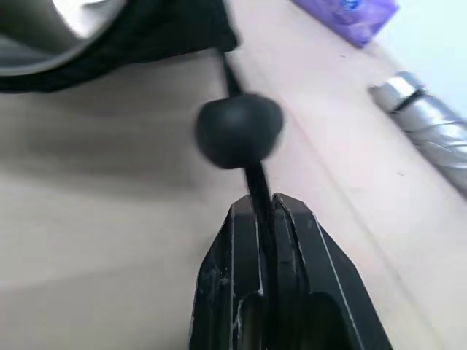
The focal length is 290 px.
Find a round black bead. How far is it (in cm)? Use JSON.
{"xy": [238, 129], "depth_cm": 7.5}
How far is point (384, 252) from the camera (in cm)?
14.5
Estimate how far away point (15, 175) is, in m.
0.085
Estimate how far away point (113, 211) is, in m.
0.089
